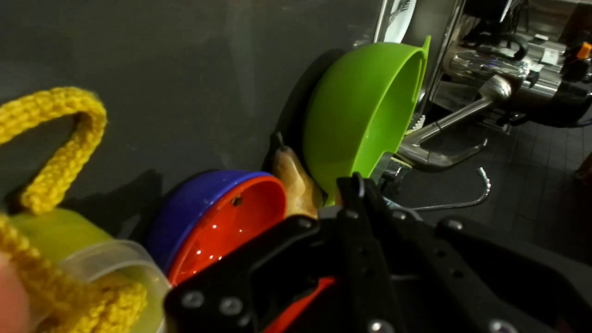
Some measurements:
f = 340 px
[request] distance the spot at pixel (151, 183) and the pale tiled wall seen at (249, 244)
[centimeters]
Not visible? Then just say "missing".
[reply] missing
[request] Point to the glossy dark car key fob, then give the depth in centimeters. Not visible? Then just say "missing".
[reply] missing
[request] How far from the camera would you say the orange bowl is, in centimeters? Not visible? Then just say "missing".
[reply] 32.1 cm
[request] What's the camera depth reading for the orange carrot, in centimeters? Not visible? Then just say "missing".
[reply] missing
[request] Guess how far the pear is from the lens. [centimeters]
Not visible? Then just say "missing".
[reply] 33.6 cm
